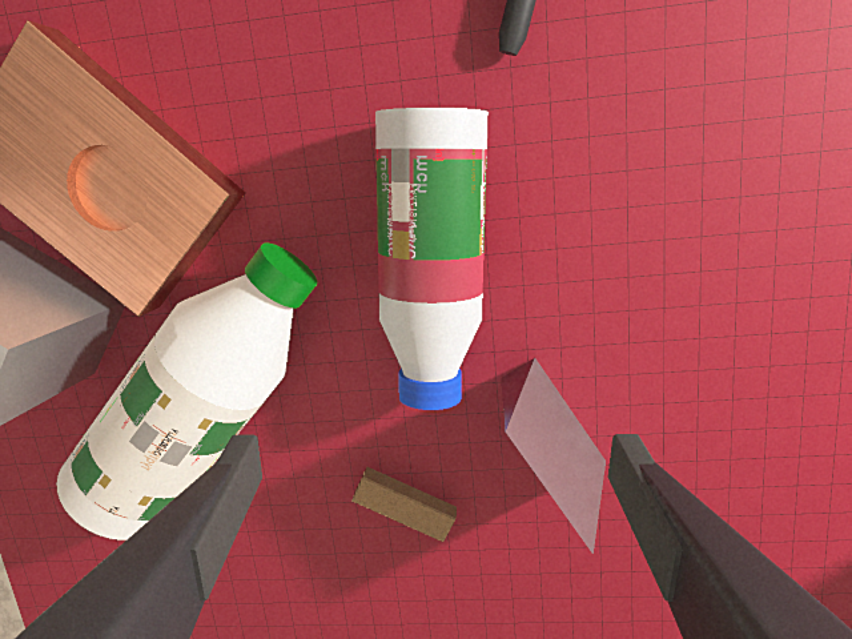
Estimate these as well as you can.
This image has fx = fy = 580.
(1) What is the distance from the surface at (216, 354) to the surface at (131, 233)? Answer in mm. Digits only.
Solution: 81
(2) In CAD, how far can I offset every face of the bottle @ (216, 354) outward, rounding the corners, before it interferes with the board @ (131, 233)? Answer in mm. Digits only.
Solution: 16
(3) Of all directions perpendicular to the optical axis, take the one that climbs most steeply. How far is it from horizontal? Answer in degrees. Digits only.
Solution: 16
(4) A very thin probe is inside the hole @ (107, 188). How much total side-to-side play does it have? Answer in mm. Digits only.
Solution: 40
